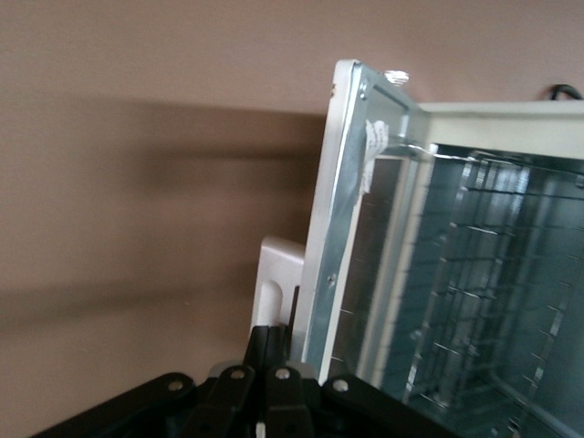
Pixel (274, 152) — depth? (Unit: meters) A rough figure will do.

About 0.25 m

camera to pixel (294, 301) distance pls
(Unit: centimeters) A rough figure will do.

About 16 cm

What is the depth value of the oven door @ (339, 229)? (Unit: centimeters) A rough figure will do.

About 14 cm

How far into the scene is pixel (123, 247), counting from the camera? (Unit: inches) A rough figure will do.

About 9 in

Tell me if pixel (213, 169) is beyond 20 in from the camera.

No

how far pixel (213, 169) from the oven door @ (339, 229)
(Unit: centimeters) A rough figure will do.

About 13 cm

